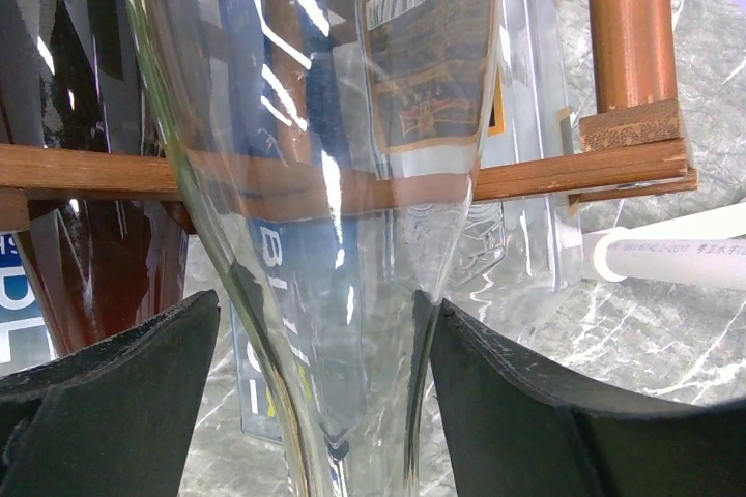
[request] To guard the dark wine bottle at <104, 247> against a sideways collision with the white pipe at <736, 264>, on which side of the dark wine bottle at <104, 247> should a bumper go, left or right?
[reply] Right.
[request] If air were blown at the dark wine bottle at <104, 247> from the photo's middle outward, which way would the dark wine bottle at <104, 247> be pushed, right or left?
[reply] Left.
